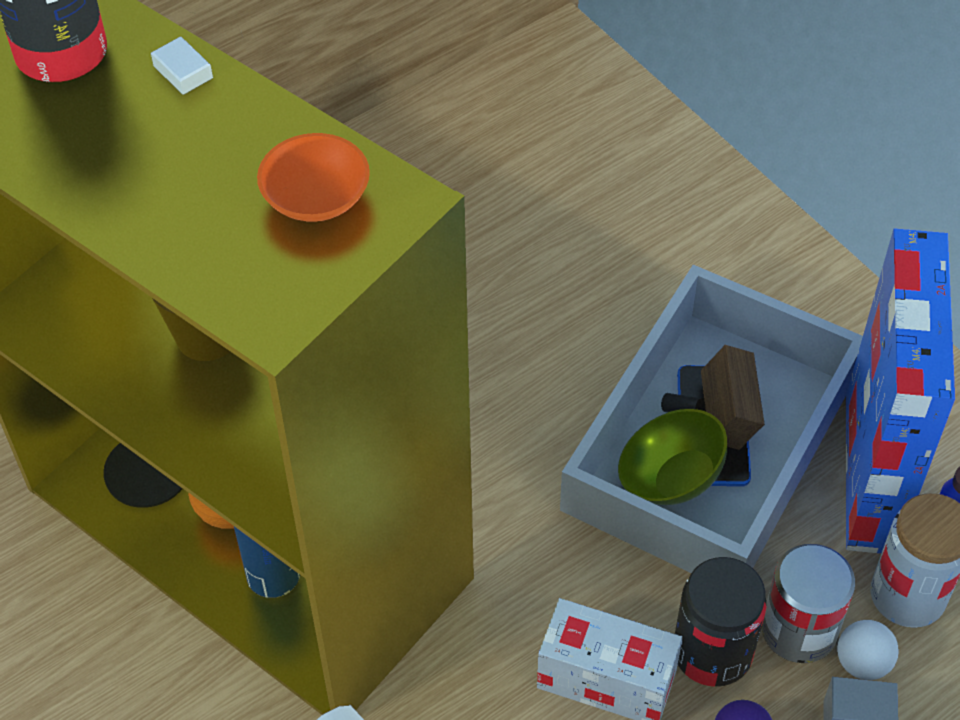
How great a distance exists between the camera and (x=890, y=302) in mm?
1620

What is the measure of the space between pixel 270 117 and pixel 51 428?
1.923 feet

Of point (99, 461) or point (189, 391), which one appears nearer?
point (189, 391)

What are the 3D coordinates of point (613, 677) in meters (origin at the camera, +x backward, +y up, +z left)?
(-1.602, -0.291, -0.122)

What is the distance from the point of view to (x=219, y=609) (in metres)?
1.721

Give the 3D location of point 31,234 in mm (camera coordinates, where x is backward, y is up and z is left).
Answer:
(-1583, 114, 406)

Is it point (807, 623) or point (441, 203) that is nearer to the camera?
point (441, 203)

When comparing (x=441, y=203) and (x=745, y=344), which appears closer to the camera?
(x=441, y=203)

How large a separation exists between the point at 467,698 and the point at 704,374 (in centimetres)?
43.4

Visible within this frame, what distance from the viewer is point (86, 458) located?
182.5cm

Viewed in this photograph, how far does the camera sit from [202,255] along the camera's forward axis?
1244 mm

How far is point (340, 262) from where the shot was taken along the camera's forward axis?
48.80 inches

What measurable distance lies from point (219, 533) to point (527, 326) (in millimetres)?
412

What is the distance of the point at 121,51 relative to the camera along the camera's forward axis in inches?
53.70

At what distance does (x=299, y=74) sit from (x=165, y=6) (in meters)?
0.234

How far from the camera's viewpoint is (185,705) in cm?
167.0

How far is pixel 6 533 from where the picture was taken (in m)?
1.782

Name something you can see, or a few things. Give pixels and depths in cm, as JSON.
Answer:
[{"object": "ball", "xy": [867, 650], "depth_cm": 163.9}, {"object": "can", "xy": [807, 603], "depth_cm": 160.5}]
